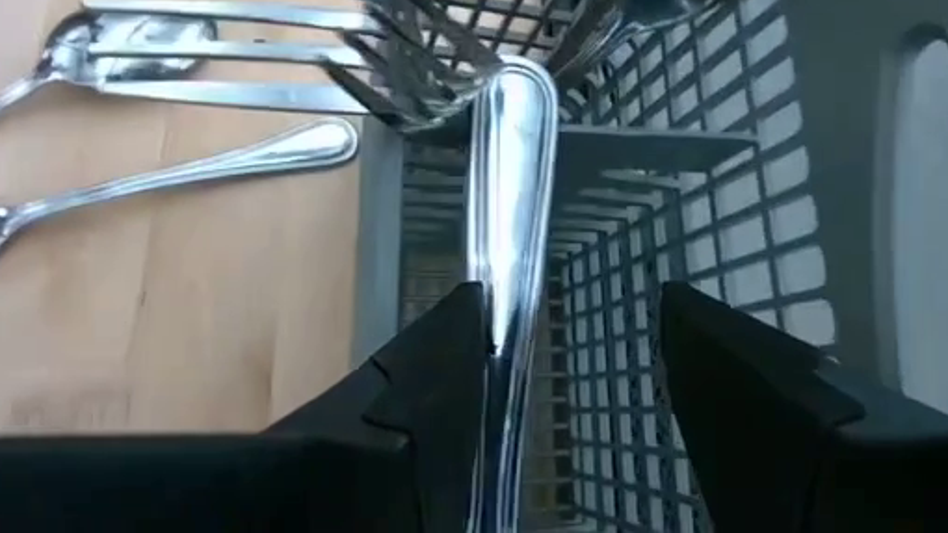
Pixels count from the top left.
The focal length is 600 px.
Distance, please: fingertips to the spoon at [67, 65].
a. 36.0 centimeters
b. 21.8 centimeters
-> b
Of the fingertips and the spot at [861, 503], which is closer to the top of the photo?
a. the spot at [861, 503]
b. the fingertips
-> b
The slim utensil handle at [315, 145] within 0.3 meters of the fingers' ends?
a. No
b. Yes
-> b
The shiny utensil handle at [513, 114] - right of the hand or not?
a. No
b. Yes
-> a
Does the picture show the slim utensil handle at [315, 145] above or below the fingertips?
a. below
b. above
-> b
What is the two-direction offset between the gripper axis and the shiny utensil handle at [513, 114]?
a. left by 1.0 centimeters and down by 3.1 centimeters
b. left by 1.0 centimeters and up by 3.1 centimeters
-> b
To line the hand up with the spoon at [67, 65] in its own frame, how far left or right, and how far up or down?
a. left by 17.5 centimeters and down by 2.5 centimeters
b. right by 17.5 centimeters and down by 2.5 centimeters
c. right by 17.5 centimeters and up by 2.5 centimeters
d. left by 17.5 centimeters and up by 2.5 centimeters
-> d
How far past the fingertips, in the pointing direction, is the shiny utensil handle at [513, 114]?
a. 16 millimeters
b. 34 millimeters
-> a
